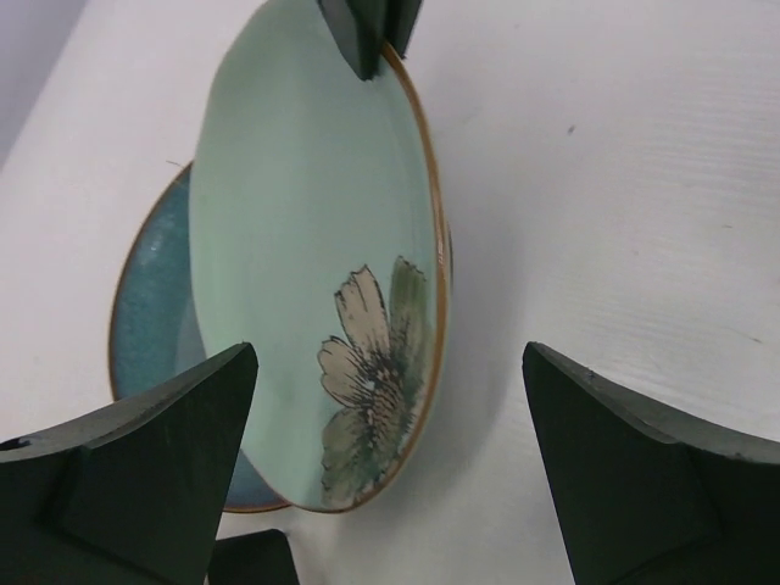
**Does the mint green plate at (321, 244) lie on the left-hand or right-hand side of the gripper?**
I'd say left.

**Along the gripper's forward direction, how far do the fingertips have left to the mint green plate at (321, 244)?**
Estimated 5 centimetres.

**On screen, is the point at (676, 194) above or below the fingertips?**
In the photo, the point at (676, 194) is above the fingertips.

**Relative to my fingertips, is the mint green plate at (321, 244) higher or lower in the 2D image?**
The mint green plate at (321, 244) is higher in the 2D image.

